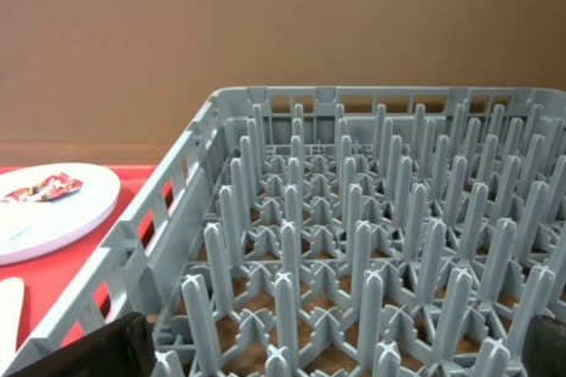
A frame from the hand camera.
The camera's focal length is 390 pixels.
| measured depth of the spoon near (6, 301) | 317 millimeters |
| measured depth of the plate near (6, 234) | 386 millimeters |
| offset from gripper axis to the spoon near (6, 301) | left: 271 millimeters, down: 143 millimeters |
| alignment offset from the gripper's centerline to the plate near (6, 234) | left: 330 millimeters, down: 130 millimeters |
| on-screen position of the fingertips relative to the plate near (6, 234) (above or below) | below |
